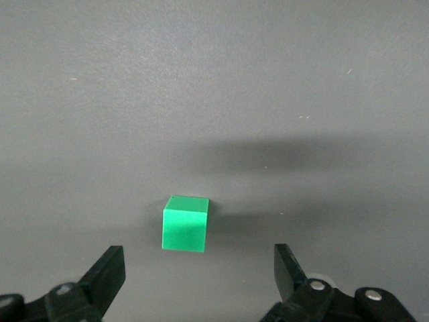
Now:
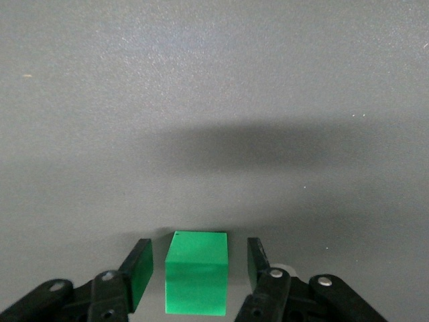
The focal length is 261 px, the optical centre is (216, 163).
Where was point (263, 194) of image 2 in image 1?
[236, 170]
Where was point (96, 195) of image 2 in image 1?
[116, 166]
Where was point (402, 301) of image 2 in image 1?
[335, 254]
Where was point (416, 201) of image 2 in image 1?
[344, 180]
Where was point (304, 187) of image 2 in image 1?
[265, 166]
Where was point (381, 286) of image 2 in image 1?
[320, 242]
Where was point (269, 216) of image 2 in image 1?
[240, 186]
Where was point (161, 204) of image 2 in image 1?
[163, 175]
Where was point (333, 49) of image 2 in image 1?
[286, 70]
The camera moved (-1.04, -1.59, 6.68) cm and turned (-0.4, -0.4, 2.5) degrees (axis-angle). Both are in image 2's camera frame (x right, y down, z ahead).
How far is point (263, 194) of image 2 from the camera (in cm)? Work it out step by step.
Same point in image 1: (236, 170)
Lens distortion: small
Corrected for the turn = (236, 170) rotated by (0.4, 0.4, -2.5) degrees = (238, 167)
Parallax in y = 167 - 194 = -27 px
Pixels from centre = 167 - 163 = 4 px
Depth = (focal length · move down - pixels from centre · move ahead) / parallax = (261 · (-1.59) - 4 · 6.68) / (-27) = (-414.99 - 26.72) / (-27) = -441.71 / (-27) = 16.4 cm
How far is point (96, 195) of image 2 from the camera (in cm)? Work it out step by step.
Same point in image 1: (116, 166)
Lens distortion: small
Corrected for the turn = (116, 166) rotated by (0.4, 0.4, -2.5) degrees = (118, 168)
Parallax in y = 168 - 195 = -27 px
Pixels from centre = 168 - 163 = 5 px
Depth = (focal length · move down - pixels from centre · move ahead) / parallax = (261 · (-1.59) - 5 · 6.68) / (-27) = (-414.99 - 33.4) / (-27) = -448.39 / (-27) = 16.6 cm
